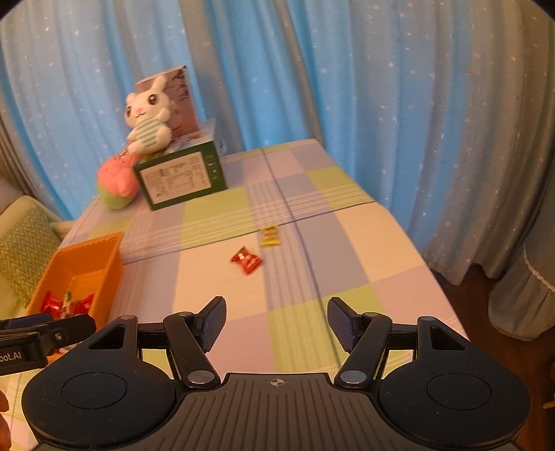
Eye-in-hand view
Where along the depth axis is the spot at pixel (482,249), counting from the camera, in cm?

about 105.6 cm

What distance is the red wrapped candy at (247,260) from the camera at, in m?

about 0.404 m

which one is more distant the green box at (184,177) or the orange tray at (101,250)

the green box

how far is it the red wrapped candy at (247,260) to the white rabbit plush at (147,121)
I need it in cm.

about 40.5 cm

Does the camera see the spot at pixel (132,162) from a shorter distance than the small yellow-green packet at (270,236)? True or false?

false

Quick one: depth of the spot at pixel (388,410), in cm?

about 4.4 cm

